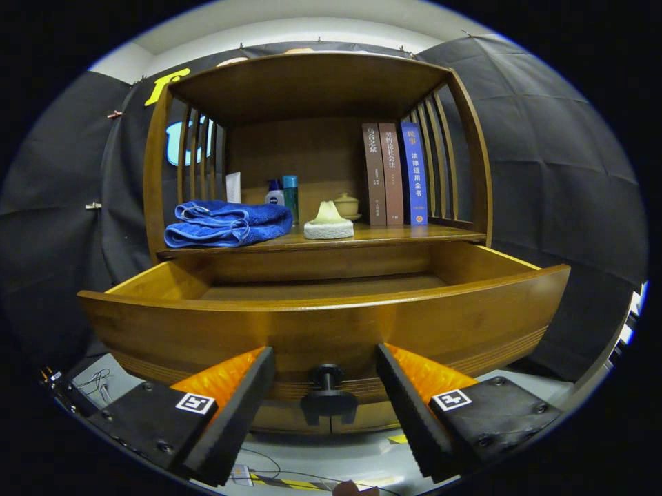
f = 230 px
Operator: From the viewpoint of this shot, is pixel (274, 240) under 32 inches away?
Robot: Yes.
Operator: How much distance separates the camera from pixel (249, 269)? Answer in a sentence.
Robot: Pixel (249, 269) has a depth from the camera of 17.3 inches.
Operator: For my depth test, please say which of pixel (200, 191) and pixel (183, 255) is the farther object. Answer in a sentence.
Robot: In terms of distance to the camera, between pixel (200, 191) and pixel (183, 255) the larger belongs to pixel (200, 191).
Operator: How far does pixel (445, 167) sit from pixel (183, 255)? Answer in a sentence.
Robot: The distance separating pixel (183, 255) and pixel (445, 167) is roughly 21.0 inches.
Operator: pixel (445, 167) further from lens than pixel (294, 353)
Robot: Yes.
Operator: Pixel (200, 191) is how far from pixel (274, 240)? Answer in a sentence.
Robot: The actual distance between pixel (274, 240) and pixel (200, 191) is close to 11.0 inches.
